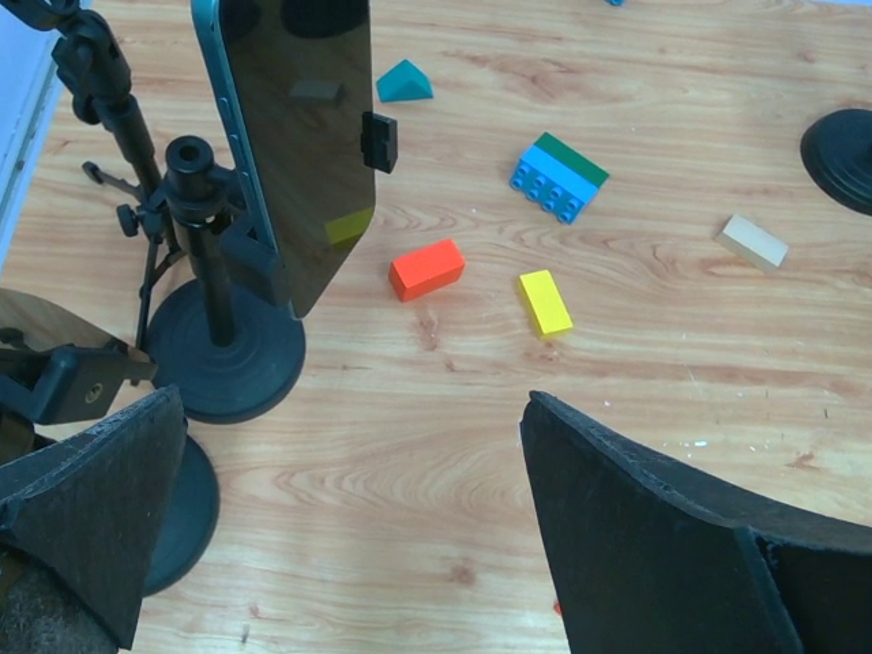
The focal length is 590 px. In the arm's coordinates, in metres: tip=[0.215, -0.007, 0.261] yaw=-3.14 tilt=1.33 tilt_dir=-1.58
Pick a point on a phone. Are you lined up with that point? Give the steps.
Phone: pixel (285, 47)
Going straight down, the gripper lands at: (335, 526)
Offset right in the image ≈ -0.021 m
Offset up in the image ≈ 0.090 m
Image right, in the arm's axes = (cos(yaw), sin(yaw)) = (cos(-3.14), sin(-3.14)) = (-1.000, -0.002)
Image up, in the arm's axes = (-sin(yaw), cos(yaw)) = (0.002, -1.000)
Move = offset right × image right + offset up × image up = -0.021 × (-1.000, -0.002) + 0.090 × (0.002, -1.000) = (0.021, -0.090) m
New position = tip + move = (0.215, -0.007) + (0.021, -0.090) = (0.236, -0.097) m
Length of the move = √(0.021² + (-0.090)²) = 0.092 m
Lined up (within 0.02 m)? 0.092 ≥ 0.02, so no
